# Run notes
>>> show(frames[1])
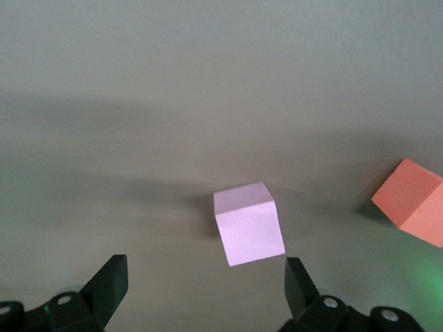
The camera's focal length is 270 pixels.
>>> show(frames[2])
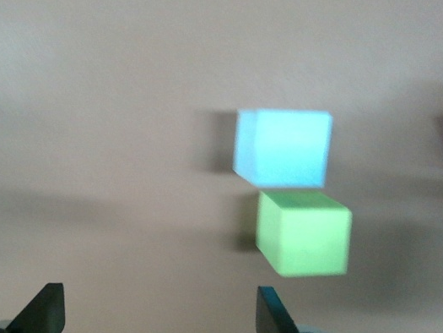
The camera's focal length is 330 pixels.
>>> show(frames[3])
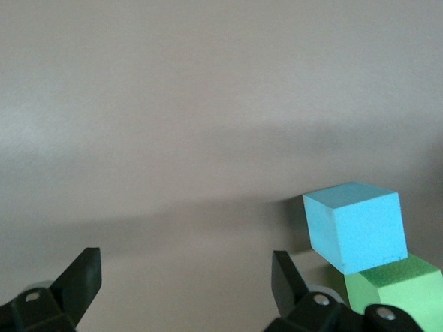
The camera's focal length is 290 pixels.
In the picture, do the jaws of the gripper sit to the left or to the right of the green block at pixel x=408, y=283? Left
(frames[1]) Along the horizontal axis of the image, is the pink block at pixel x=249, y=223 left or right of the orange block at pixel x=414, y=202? Left
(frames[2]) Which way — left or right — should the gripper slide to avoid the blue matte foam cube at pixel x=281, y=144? Left
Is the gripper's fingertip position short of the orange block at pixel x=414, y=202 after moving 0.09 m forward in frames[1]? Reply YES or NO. YES
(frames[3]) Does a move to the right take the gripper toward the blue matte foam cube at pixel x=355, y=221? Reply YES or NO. YES
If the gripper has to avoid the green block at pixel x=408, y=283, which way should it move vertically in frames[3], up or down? Up
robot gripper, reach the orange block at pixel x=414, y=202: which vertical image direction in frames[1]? Up
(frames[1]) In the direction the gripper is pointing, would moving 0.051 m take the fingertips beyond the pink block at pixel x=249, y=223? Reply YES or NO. NO
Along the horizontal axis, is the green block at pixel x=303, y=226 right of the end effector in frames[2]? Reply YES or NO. YES
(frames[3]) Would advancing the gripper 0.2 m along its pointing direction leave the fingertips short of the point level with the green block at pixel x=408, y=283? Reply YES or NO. NO
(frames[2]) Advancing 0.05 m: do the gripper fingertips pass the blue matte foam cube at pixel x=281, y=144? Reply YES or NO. NO
